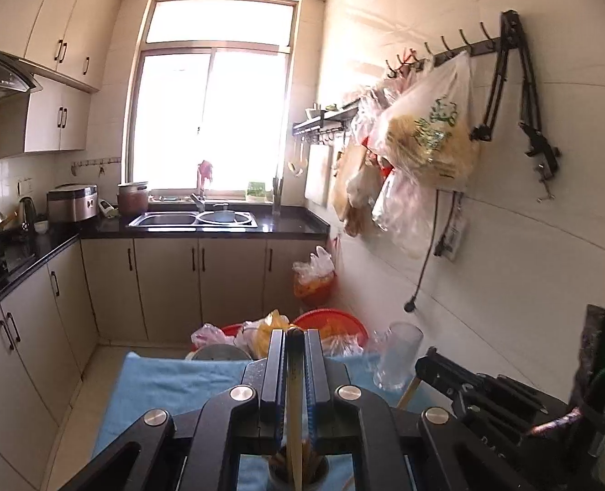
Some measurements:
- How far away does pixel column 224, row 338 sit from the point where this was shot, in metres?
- around 0.947 m
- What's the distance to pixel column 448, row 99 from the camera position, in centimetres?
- around 51.1 cm
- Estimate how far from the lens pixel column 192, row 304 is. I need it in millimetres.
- around 1508 mm
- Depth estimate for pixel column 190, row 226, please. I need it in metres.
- around 1.463 m
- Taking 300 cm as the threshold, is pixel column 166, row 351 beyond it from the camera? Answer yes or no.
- no
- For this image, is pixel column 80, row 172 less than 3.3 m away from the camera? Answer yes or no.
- yes
